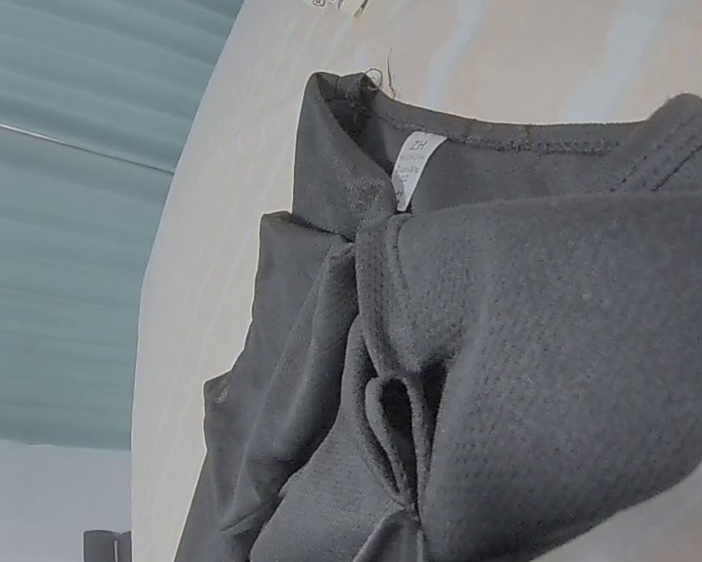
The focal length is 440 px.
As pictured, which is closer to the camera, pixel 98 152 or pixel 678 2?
pixel 678 2

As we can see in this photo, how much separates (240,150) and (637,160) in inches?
16.96

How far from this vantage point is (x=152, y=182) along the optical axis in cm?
160.1

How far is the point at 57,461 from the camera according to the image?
198.9cm

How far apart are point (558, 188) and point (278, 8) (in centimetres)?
54.8

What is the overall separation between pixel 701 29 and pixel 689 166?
0.039m

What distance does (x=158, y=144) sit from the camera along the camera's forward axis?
5.014 ft

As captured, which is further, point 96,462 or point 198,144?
point 96,462

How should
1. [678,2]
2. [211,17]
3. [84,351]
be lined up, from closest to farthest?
[678,2] → [211,17] → [84,351]

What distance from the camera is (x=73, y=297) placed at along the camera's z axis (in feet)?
5.740

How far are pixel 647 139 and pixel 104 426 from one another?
105.02 inches

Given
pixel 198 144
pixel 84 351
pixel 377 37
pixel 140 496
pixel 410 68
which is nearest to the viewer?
pixel 410 68

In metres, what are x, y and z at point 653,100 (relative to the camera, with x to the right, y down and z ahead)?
(0.069, -0.043, 0.082)

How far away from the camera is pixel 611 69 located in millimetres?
94

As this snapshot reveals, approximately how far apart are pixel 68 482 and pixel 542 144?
8.550 feet

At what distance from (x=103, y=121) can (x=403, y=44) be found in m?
1.582

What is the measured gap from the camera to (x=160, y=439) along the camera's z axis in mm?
537

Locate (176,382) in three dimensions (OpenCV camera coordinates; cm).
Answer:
(-21.0, 11.8, 50.7)

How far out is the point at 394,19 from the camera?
20.4 centimetres

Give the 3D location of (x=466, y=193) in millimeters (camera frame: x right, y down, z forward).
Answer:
(34, -26, 126)

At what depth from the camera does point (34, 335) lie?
1.763 metres

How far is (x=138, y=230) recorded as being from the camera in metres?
1.692

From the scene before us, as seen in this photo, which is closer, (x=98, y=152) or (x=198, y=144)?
(x=198, y=144)
